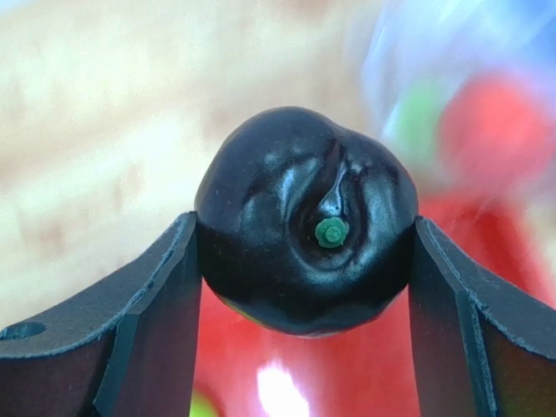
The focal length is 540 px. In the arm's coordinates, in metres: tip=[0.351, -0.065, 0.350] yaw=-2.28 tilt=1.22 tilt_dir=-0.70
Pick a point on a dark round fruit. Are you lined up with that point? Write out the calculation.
Dark round fruit: at (307, 220)
Where the gripper would land, going straight down: (310, 232)
Gap right in the picture ≈ 0.000 m
Gap up in the picture ≈ 0.001 m
Picture right, in the arm's axes = (cos(yaw), sin(yaw)) = (cos(-2.28), sin(-2.28)) = (-0.651, -0.759)
Picture up, in the arm's axes = (-sin(yaw), cos(yaw)) = (0.759, -0.651)
Move = gap right × picture right + gap up × picture up = 0.000 × (-0.651, -0.759) + 0.001 × (0.759, -0.651) = (0.001, -0.001) m
Goal = tip + move = (0.351, -0.065) + (0.001, -0.001) = (0.352, -0.066) m
Length of the move = √(0.001² + (-0.001)²) = 0.001 m
Lined up (within 0.02 m)? 0.001 < 0.02, so yes
